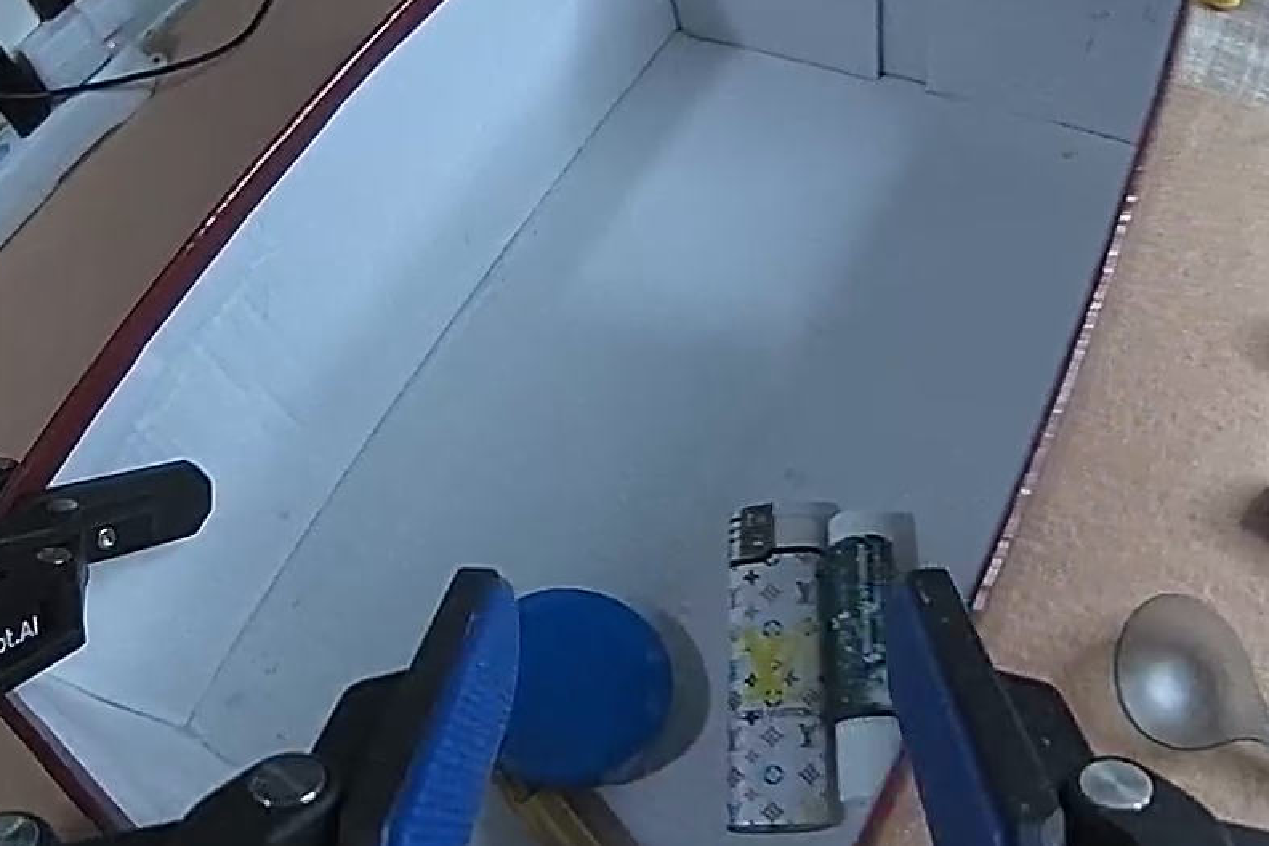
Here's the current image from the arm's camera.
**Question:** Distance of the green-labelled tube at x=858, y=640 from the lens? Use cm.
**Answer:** 22.2cm.

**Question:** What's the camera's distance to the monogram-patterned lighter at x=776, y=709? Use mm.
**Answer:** 219mm.

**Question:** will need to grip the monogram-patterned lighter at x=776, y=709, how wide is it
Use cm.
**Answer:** 2.5cm.

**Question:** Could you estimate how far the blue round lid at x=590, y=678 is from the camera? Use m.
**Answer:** 0.220m.

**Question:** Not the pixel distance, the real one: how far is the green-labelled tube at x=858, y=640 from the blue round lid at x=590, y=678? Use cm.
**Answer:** 6.3cm.

